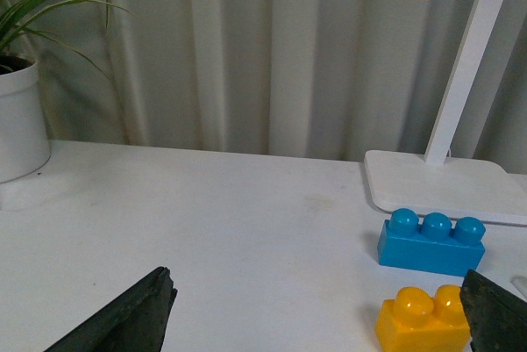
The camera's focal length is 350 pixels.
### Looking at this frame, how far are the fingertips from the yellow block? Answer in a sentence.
It measures 19.1 centimetres.

